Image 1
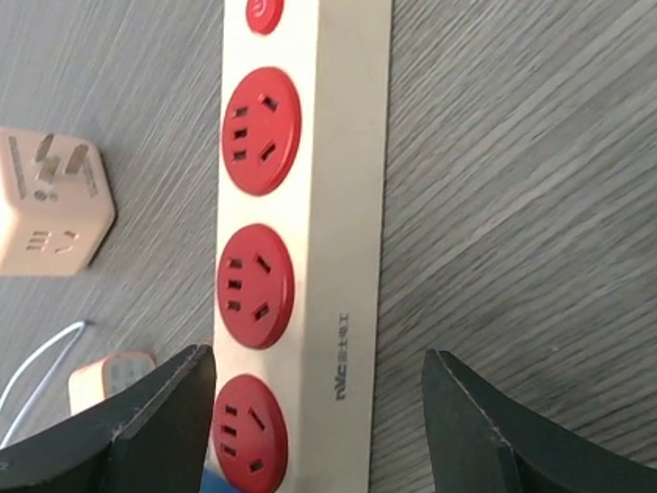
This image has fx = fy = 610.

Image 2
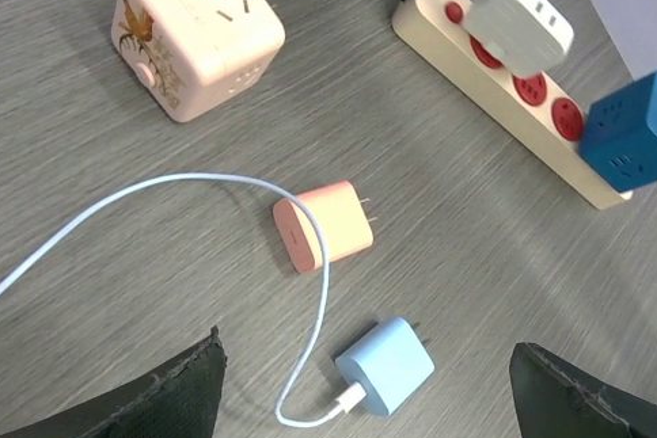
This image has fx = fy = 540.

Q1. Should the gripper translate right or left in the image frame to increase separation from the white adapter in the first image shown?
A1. right

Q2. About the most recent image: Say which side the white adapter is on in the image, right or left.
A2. right

